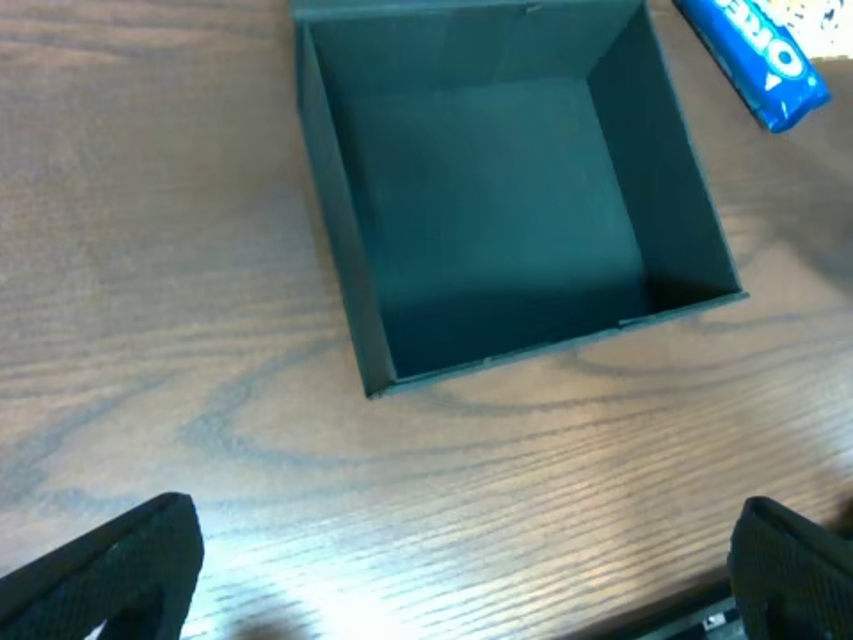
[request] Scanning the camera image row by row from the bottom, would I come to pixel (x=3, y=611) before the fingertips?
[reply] Yes.
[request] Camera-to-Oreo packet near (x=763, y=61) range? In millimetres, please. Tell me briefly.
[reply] Around 401 mm.
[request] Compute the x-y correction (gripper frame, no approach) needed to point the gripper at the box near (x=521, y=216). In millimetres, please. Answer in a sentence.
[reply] It's 39 mm to the right and 30 mm down.
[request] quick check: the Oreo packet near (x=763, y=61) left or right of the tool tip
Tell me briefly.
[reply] My answer: right.
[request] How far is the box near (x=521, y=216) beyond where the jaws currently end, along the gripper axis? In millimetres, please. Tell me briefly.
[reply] 289 mm.
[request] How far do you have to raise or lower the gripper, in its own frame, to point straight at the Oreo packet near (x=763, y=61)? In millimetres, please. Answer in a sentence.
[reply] The Oreo packet near (x=763, y=61) is 59 mm up.
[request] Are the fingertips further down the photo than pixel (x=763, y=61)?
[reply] Yes.
